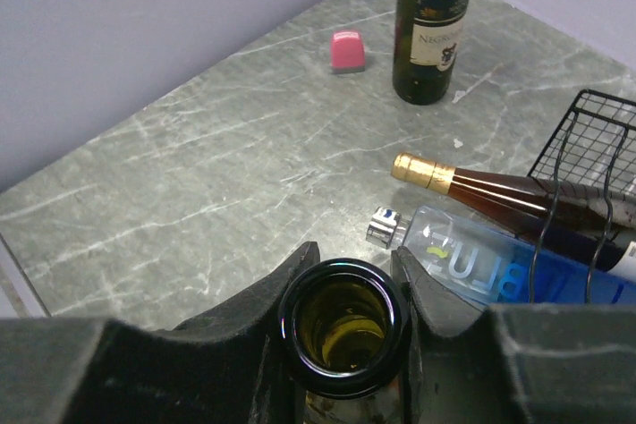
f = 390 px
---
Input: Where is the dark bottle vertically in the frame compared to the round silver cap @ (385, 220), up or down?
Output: down
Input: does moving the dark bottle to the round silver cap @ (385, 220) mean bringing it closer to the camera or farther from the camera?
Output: farther
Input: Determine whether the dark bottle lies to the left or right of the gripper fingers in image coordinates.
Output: left
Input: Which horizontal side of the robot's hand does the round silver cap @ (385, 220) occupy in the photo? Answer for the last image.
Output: right
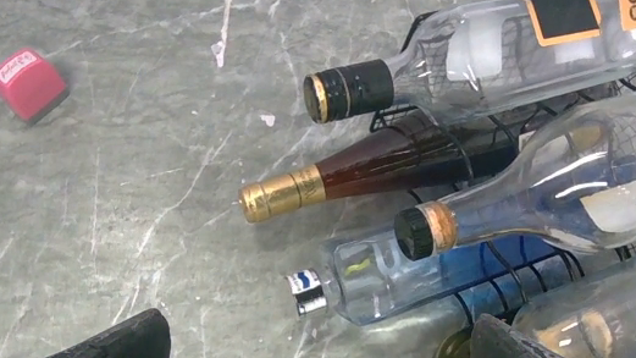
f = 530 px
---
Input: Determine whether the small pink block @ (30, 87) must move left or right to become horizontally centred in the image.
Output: right
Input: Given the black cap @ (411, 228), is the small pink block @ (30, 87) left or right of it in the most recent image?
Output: left
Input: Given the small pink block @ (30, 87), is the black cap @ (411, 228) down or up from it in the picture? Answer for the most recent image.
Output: down
